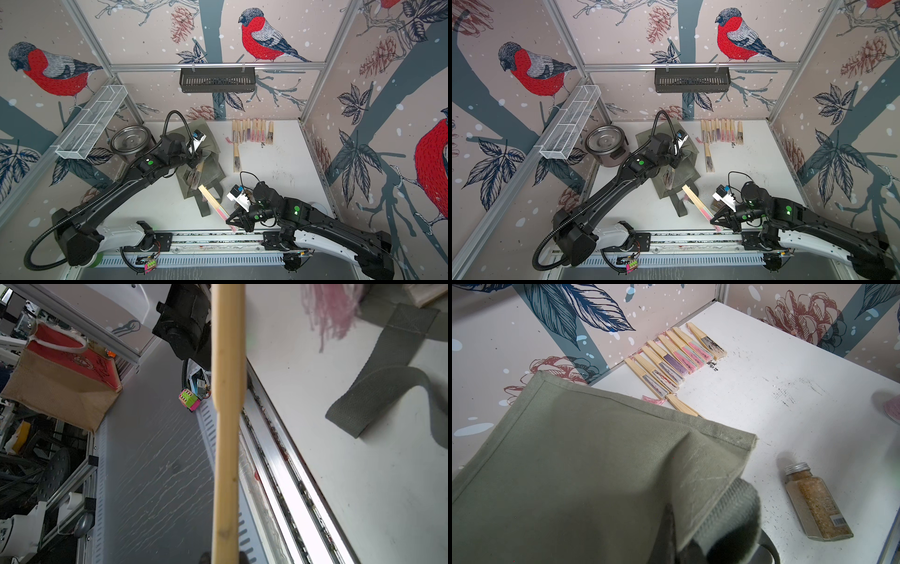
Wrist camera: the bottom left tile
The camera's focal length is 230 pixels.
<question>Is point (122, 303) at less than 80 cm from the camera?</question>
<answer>yes</answer>
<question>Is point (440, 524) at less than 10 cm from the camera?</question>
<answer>no</answer>
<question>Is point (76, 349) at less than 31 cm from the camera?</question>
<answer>no</answer>
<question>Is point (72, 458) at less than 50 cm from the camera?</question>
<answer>no</answer>
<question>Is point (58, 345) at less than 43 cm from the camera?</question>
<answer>no</answer>
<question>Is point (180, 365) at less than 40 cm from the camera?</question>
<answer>no</answer>
